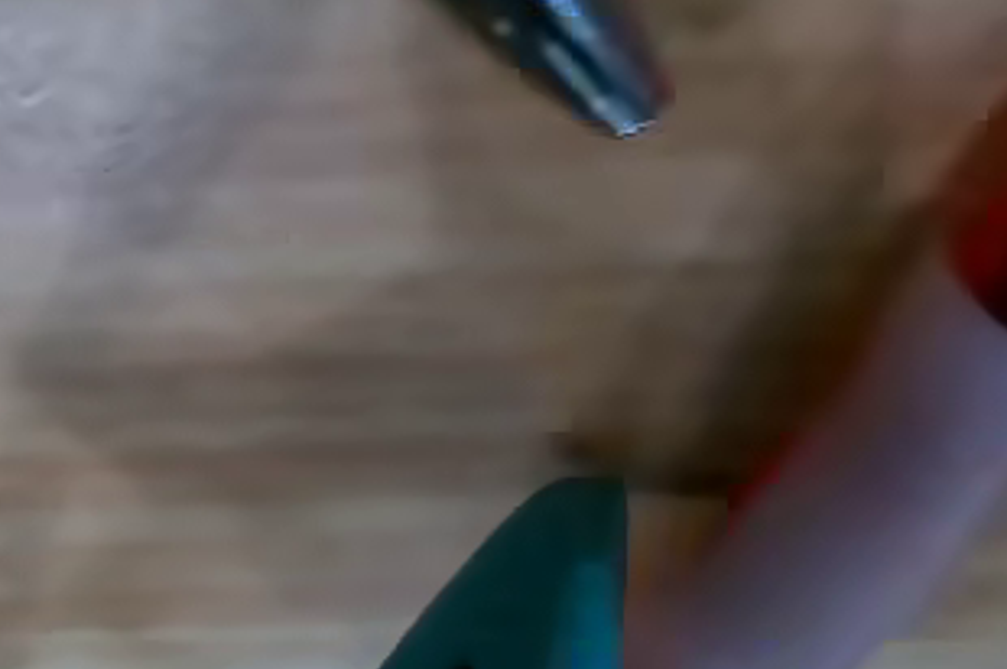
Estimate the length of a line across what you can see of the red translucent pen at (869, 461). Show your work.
Actual size ~ 1.9 cm
Edges: (811, 419), (974, 537)
Size in pixels = sqrt((974 - 811)**2 + (537 - 419)**2) = 201 px
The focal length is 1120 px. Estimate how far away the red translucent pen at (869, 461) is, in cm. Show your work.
Depth = focal length * actual size / size in pixels = 1120 * 1.9 / 201 = 10.6 cm
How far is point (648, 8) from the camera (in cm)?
10.9
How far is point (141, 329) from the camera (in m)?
0.126
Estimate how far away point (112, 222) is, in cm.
12.3
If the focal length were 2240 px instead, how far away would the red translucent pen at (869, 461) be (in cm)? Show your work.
Depth = focal length * actual size / size in pixels = 2240 * 1.9 / 201 = 21.2 cm
